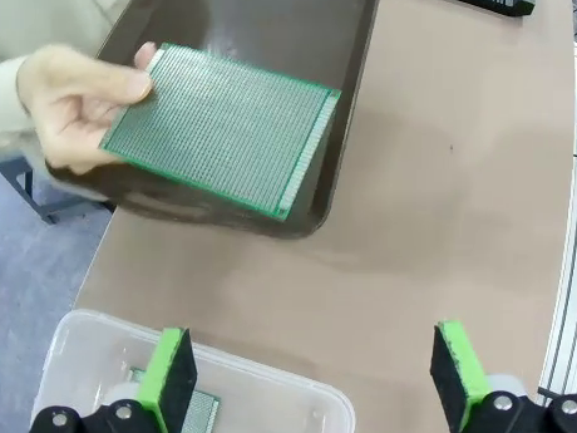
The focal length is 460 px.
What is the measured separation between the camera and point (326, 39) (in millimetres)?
454

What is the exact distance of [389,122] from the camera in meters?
0.605

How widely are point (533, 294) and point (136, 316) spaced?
50.3 cm

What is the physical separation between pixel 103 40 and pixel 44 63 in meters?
0.232

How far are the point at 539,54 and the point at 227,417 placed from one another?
2.325 feet

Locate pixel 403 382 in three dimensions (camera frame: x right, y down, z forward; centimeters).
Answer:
(13.1, 19.4, 49.2)

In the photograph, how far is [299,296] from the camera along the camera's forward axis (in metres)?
0.535

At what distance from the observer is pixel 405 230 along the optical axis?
55.3 centimetres

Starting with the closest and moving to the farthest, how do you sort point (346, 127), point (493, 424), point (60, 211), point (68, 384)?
point (493, 424) → point (346, 127) → point (68, 384) → point (60, 211)

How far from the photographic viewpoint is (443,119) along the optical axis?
0.601 m

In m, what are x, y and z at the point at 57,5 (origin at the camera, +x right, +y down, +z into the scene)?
(-0.269, -0.236, 0.432)

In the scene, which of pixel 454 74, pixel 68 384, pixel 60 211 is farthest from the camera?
pixel 60 211

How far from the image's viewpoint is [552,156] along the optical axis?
57.1 centimetres

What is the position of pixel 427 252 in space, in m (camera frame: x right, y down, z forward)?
(0.171, 0.046, 0.541)

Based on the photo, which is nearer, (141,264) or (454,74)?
(141,264)

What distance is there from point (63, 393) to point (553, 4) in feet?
3.212

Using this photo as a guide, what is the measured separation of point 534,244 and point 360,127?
0.285 meters

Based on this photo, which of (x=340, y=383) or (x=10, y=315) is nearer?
(x=340, y=383)

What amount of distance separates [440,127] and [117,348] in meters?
0.521

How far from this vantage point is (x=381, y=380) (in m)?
0.495

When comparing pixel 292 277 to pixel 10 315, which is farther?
pixel 10 315

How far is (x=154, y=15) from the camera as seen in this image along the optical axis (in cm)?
50.7

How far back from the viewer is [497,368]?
48.6 cm
